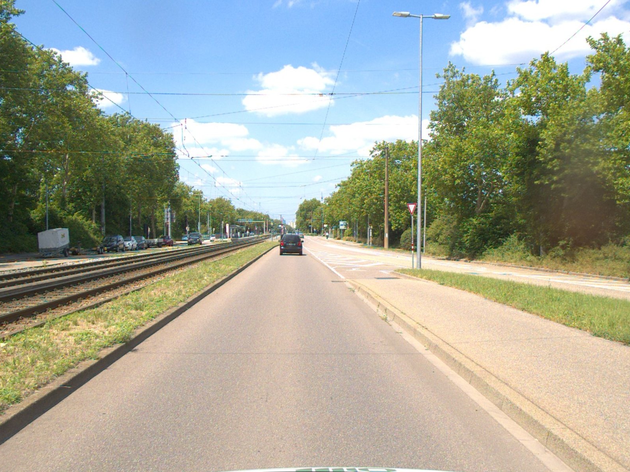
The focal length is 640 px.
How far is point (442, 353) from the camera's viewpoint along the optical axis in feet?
26.7

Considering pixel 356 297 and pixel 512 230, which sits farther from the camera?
pixel 512 230

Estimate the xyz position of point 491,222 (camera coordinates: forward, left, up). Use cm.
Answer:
(4634, -1285, 94)

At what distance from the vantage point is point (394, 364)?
7.51 metres

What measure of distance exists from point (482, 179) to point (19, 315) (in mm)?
44241

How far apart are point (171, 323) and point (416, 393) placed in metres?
5.54

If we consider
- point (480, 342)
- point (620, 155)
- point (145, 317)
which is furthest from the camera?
point (620, 155)

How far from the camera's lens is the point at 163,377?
22.1 ft

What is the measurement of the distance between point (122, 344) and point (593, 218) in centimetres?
3295

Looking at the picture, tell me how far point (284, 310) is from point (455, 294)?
393cm

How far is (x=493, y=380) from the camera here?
6237 millimetres

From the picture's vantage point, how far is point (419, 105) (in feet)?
85.7

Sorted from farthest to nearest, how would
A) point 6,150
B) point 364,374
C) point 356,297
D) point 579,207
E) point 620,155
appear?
point 6,150, point 579,207, point 620,155, point 356,297, point 364,374

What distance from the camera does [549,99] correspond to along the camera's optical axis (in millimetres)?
33659

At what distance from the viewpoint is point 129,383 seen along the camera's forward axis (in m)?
6.43

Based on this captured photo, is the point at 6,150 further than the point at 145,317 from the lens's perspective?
Yes

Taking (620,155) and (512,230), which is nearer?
(620,155)

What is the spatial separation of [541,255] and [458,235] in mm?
11110

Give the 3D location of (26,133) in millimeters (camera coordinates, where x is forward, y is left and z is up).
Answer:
(56491, 25747, 8698)

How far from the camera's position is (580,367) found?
6.56 m

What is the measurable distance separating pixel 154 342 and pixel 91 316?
2063 millimetres

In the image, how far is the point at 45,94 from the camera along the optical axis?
52.0m

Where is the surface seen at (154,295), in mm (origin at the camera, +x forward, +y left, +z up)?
(14073, 3560, -1258)
